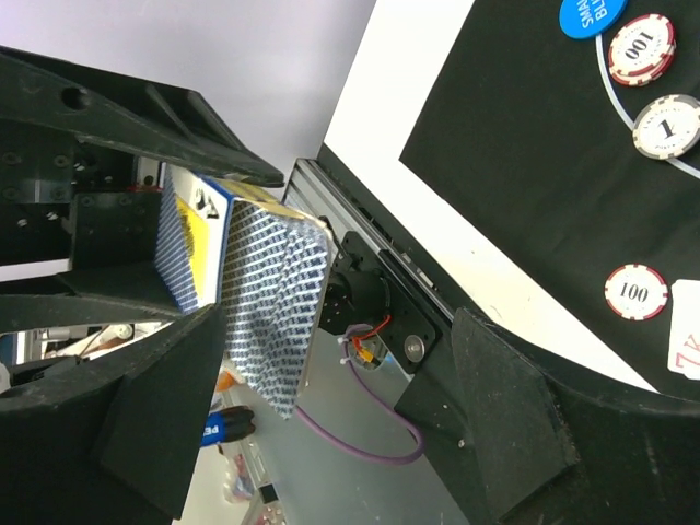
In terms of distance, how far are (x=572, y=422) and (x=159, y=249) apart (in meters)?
0.201

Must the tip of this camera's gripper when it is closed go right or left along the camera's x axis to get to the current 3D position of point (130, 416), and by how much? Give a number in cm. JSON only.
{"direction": "left", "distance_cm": 3.9}

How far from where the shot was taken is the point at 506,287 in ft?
1.292

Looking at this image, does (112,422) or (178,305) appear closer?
(112,422)

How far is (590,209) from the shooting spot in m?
0.334

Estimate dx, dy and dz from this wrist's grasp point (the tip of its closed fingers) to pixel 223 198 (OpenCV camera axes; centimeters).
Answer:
(-4.2, -4.1, 0.5)

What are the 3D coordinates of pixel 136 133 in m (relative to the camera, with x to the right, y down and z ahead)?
(-0.083, -0.050, 0.167)

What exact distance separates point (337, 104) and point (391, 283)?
0.322m

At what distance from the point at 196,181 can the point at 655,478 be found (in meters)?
0.166

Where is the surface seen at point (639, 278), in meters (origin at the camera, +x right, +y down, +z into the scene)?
(0.209, 0.012, 0.305)

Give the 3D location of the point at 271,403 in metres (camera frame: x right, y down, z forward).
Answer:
(-0.026, 0.048, 0.146)

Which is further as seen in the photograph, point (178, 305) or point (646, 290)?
point (646, 290)

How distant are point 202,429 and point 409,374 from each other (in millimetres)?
391

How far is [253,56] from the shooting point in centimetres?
56.9

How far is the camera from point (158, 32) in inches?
19.74

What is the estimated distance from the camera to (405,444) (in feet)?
1.629

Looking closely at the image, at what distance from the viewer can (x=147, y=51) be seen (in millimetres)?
508

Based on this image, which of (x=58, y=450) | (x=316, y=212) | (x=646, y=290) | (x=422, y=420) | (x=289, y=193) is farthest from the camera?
(x=289, y=193)

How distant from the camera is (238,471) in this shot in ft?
7.590

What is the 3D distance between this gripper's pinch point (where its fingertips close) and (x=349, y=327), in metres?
0.365

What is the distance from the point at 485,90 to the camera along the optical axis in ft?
1.362

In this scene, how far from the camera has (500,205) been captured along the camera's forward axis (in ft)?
1.313

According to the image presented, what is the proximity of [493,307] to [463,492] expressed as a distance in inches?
7.52

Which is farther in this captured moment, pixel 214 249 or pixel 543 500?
pixel 214 249

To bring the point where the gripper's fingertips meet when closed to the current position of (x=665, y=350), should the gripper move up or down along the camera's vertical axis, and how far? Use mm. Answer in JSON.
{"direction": "down", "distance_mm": 43}

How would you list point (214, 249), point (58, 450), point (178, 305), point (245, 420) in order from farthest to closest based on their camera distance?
point (245, 420), point (178, 305), point (214, 249), point (58, 450)

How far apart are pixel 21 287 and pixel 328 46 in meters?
0.536
